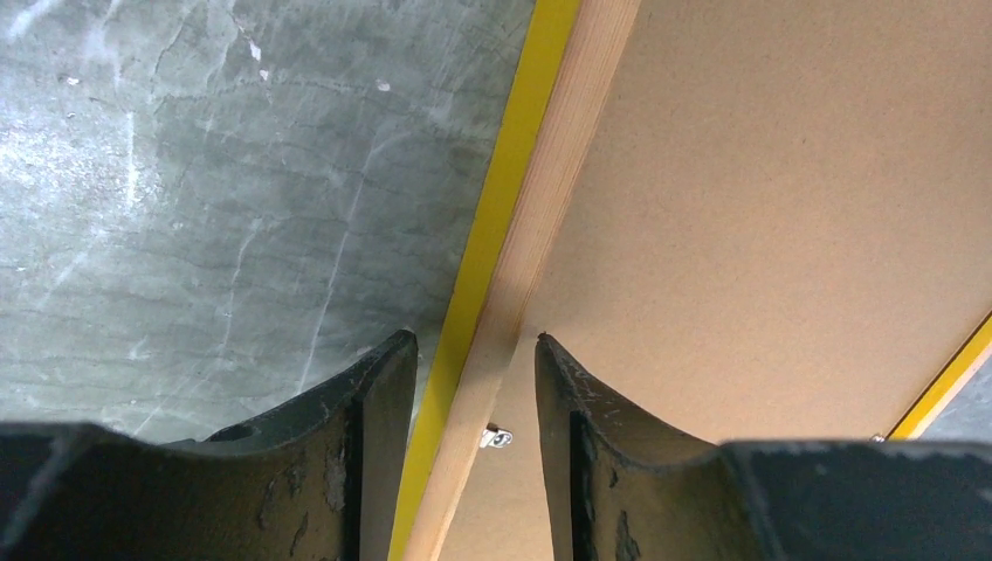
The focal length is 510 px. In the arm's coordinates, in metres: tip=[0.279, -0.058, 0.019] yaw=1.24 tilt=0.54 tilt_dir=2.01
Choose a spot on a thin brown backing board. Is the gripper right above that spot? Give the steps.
Thin brown backing board: pixel (766, 289)
Spot straight below the gripper: (473, 342)
Gap right in the image ≈ 0.126 m
Gap up in the image ≈ -0.011 m, after correcting for the viewing angle (in raw pixels, the point is above the landing spot)
Image right, in the arm's axes = (cos(yaw), sin(yaw)) = (cos(1.24), sin(1.24)) = (0.325, 0.946)
Image up, in the arm's axes = (-sin(yaw), cos(yaw)) = (-0.946, 0.325)
Move = gap right × image right + gap up × image up = 0.126 × (0.325, 0.946) + (-0.011) × (-0.946, 0.325) = (0.051, 0.116) m
Target = tip + move = (0.279, -0.058) + (0.051, 0.116) = (0.330, 0.058) m
Length of the move = √(0.051² + 0.116²) = 0.127 m
Lined up (within 0.02 m)? 0.127 ≥ 0.02, so no
